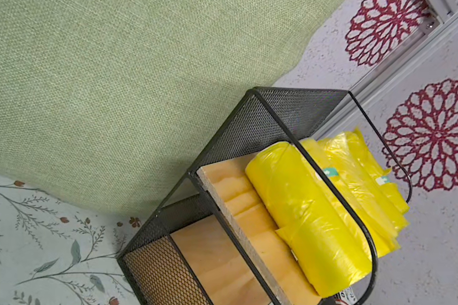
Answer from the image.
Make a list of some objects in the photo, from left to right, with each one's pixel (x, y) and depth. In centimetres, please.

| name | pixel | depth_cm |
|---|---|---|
| yellow plastic package | [328, 252] | 27.7 |
| yellow plastic package | [357, 146] | 45.0 |
| yellow plastic package | [365, 189] | 36.1 |

